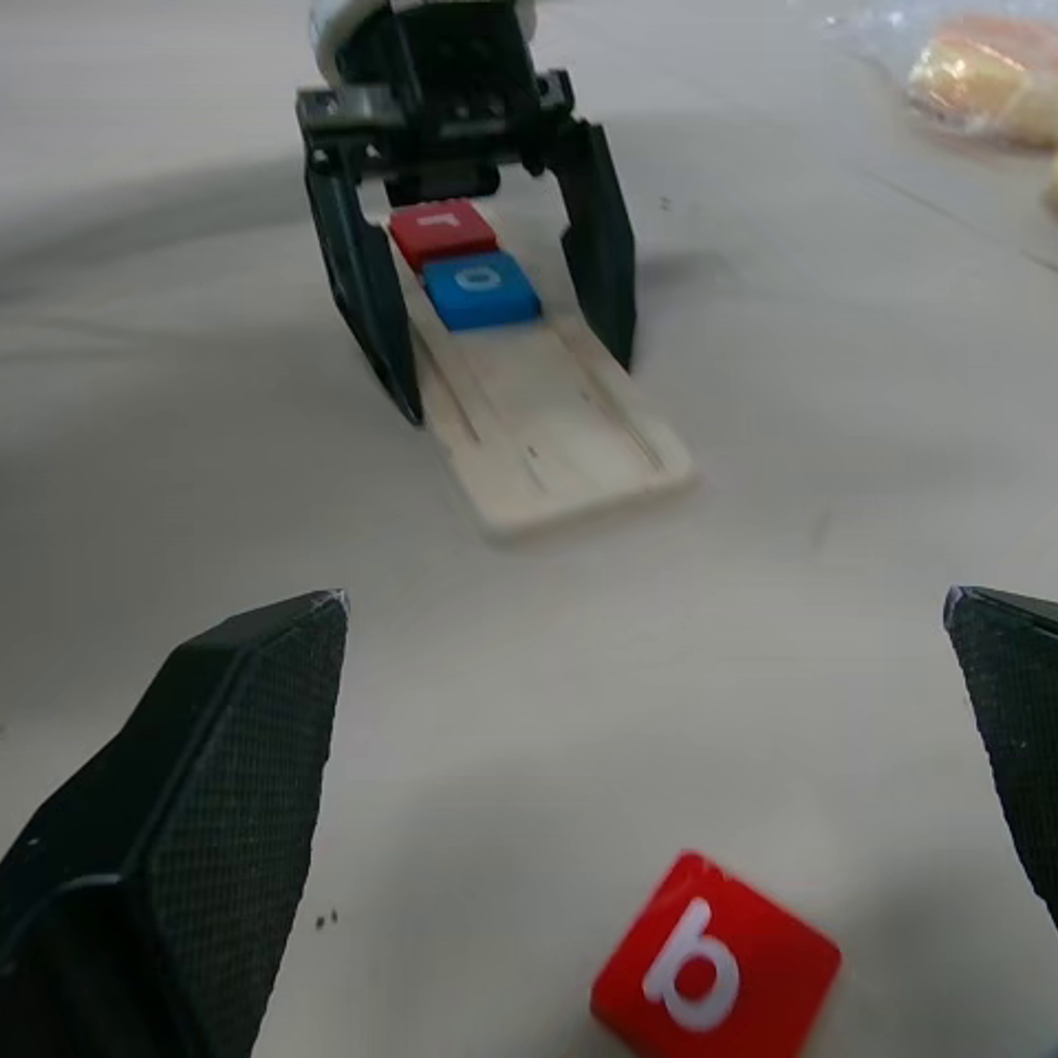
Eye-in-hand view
To make the red block at (715, 975) as far from the camera as the blue block at (474, 292), which way would the red block at (715, 975) need to move, away from the camera or toward the camera?
A: away from the camera
B: toward the camera
A: away from the camera
Which side edge of the image does the blue block at (474, 292) fail to be nearer to than the red block at (715, 975), right or left?
A: right
B: left
A: right
Would a line sliding down from the top of the photo reach the blue block at (474, 292) before the red block at (715, 975)?
A: yes
B: no
A: yes
Which side of the red block at (715, 975), right or left as the camera sees it, would you poke so that it slides farther from the blue block at (474, 292)?
A: right
B: left
B: left
Using a depth slice that isolates whichever of the blue block at (474, 292) and the red block at (715, 975) is nearer, would the slice contain the red block at (715, 975)?
A: yes
B: no
A: yes
